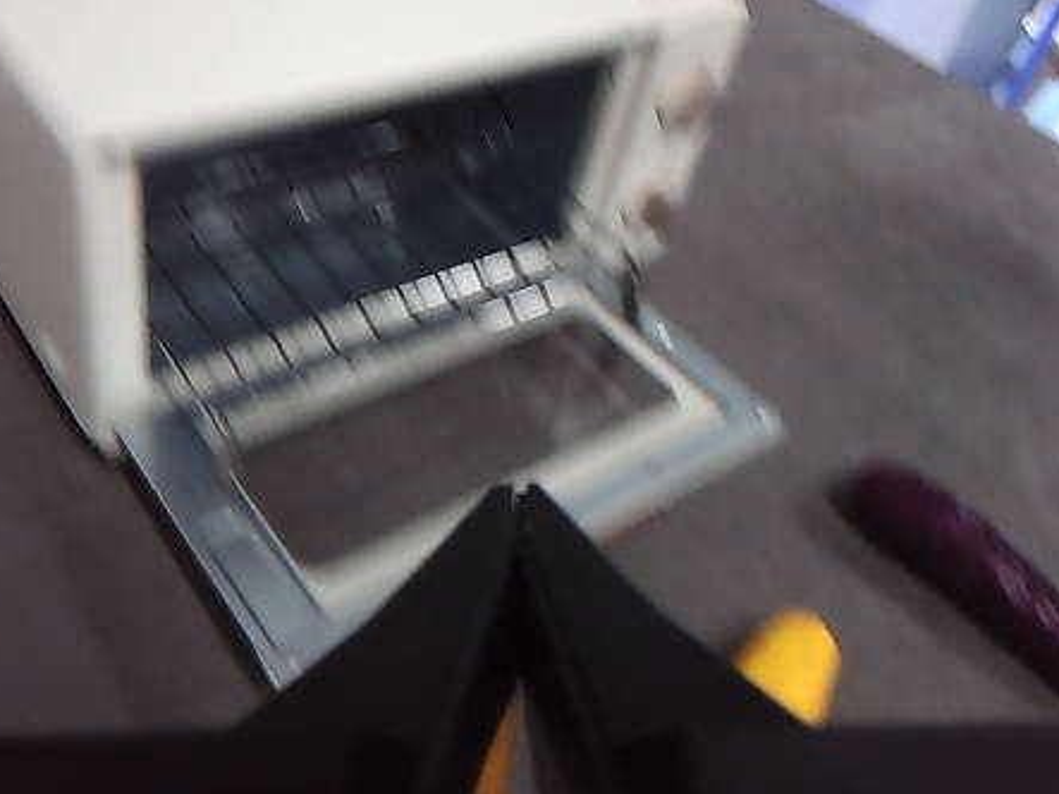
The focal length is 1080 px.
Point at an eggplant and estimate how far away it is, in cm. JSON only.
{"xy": [990, 587], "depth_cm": 53.9}
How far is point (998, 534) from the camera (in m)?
0.560
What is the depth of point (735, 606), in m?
0.536
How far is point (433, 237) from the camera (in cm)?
66.8
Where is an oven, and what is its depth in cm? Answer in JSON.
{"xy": [333, 87], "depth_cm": 43.8}
